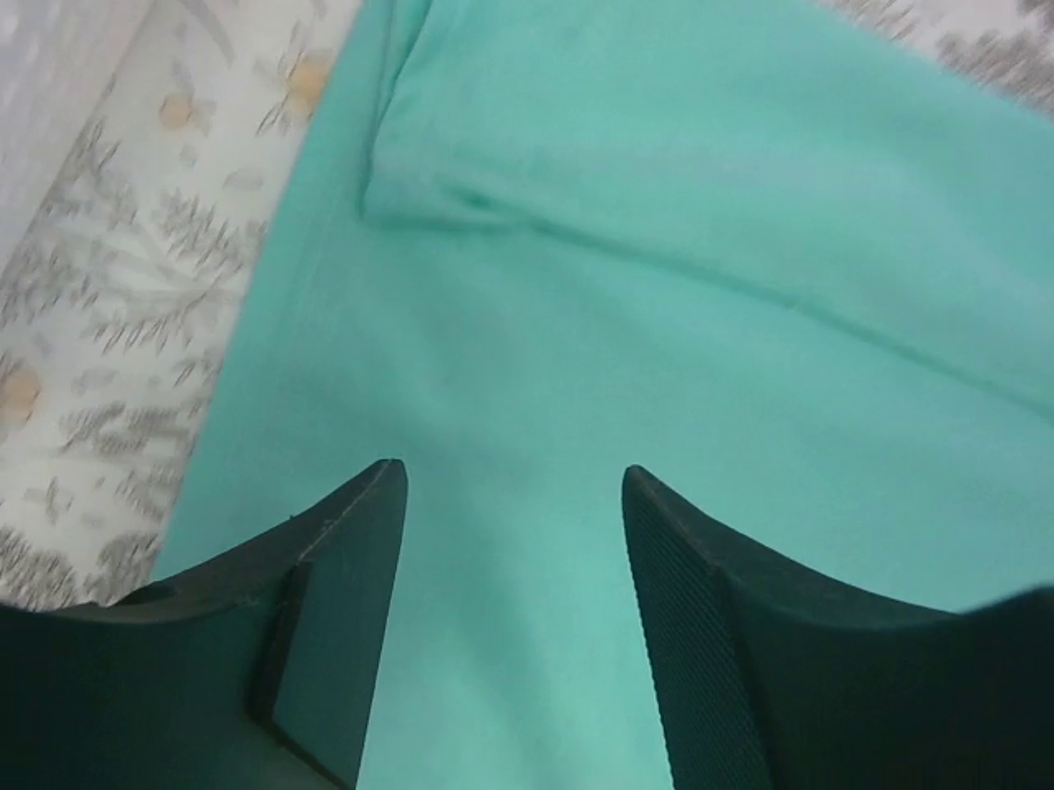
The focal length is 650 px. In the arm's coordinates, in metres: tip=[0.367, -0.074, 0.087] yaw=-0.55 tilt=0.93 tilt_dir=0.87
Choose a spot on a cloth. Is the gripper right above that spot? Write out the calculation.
Cloth: pixel (562, 262)
Going straight down, the gripper lands at: (470, 462)
Error right in the image ≈ 0.030 m
Error up in the image ≈ 0.068 m
Image right, in the arm's axes = (cos(yaw), sin(yaw)) = (cos(-0.55), sin(-0.55)) = (0.853, -0.523)
Image up, in the arm's axes = (-sin(yaw), cos(yaw)) = (0.523, 0.853)
Move = error right · image right + error up · image up = 0.030 · (0.853, -0.523) + 0.068 · (0.523, 0.853) = (0.061, 0.042) m
New position = tip + move = (0.367, -0.074) + (0.061, 0.042) = (0.428, -0.032) m
Length of the move = √(0.061² + 0.042²) = 0.074 m
Lined up (within 0.02 m)? 0.074 ≥ 0.02, so no
